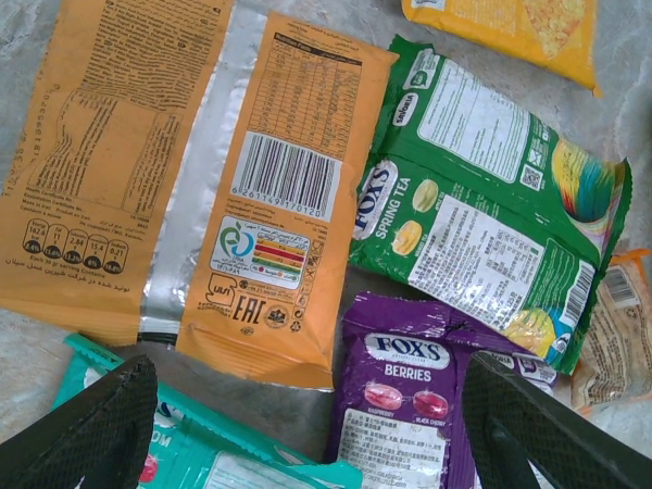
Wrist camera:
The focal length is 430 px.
Is the statement 'the purple packet at (398, 426) is to the right of the gripper, as the camera sees it' true or false?

true

To lose sight of the red-yellow packet at (534, 15) as quickly as possible by panning, which way should the camera go, left or right?

left

To bring the green packet at (487, 212) to the middle of the view, should the image content be dragged left or right?

left

Seen from the wrist camera, should the robot steer its gripper right or left to approach the purple packet at (398, 426)?

right

Tearing strips off a print of this image starting at its top, which of the green packet at (487, 212) or the purple packet at (398, 426) is torn away first?

the green packet

From the camera's view, to sweep the green packet at (487, 212) away from the gripper, do you sweep to the left?

no

